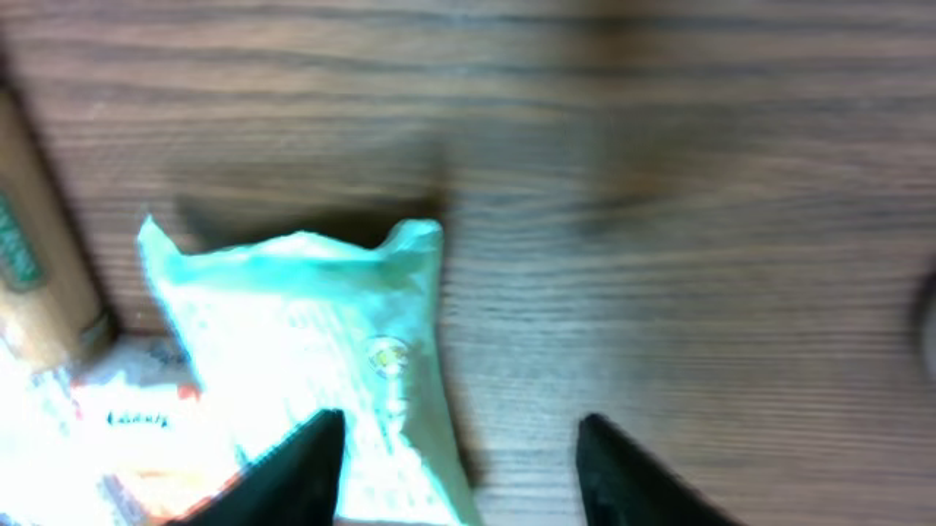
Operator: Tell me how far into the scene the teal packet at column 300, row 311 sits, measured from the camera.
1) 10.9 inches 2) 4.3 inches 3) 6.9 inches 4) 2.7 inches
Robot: 2
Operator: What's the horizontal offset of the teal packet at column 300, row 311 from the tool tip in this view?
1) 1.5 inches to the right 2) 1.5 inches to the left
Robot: 2
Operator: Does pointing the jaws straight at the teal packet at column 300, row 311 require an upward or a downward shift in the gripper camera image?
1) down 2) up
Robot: 2
